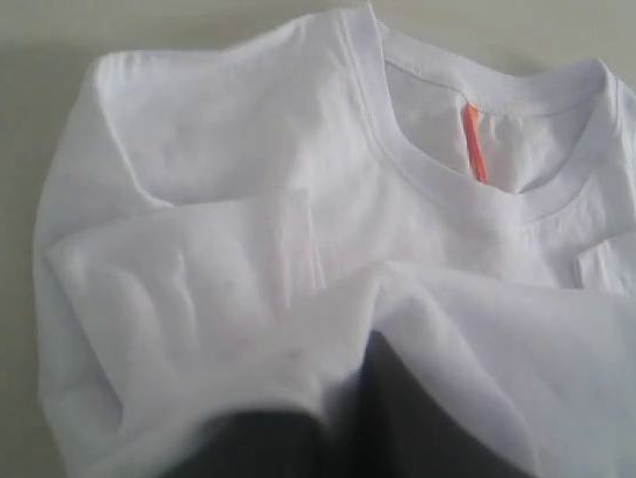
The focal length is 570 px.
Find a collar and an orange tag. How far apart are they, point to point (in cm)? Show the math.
Collar: at (532, 200), depth ~ 31.6 cm
Orange tag: at (473, 140), depth ~ 30.7 cm
Offset across the image ~ 4.6 cm
Depth offset = 31.6 - 30.7 = 0.9 cm
Distance = sqrt(offset across the image**2 + depth offset**2) = sqrt(4.6**2 + 0.9**2) = 4.7 cm
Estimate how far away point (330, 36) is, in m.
0.266
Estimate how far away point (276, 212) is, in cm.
22.5
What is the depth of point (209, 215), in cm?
20.8
